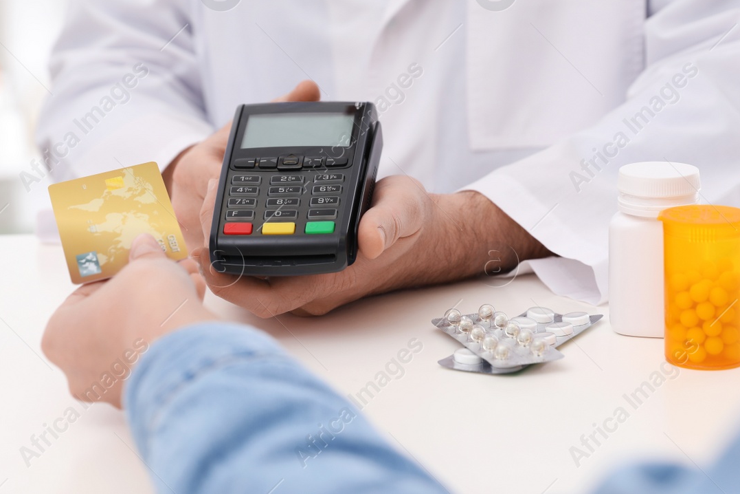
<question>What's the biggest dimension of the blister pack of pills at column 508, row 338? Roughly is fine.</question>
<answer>~10 centimeters</answer>
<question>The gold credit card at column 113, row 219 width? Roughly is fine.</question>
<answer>~7 centimeters</answer>
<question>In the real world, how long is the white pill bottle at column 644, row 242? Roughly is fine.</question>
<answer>~11 centimeters</answer>
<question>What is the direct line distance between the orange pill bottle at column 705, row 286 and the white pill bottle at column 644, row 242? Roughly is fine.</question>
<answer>~5 centimeters</answer>
